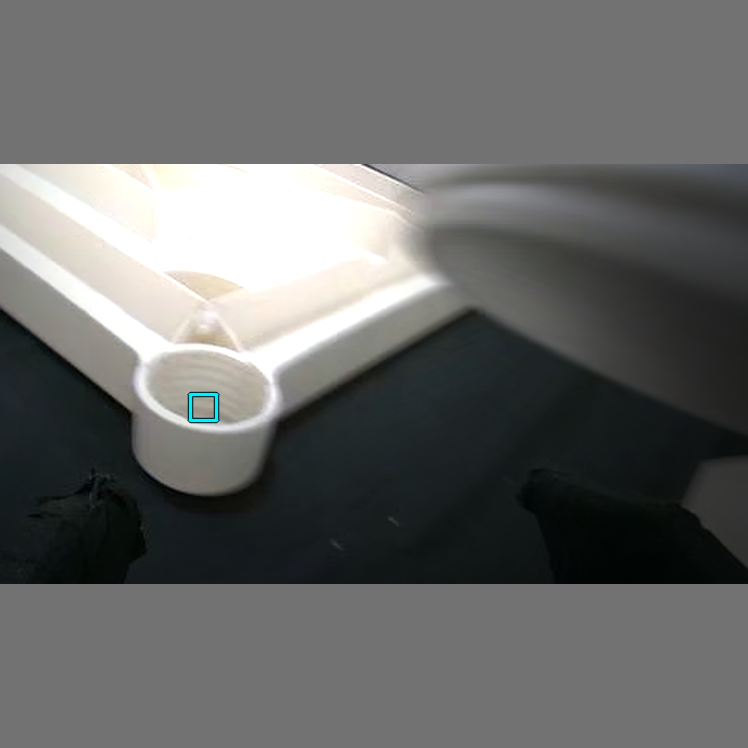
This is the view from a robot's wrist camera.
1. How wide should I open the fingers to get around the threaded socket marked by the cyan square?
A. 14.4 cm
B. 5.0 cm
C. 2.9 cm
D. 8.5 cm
B. 5.0 cm
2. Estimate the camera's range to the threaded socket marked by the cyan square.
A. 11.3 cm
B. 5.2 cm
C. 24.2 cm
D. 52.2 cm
C. 24.2 cm
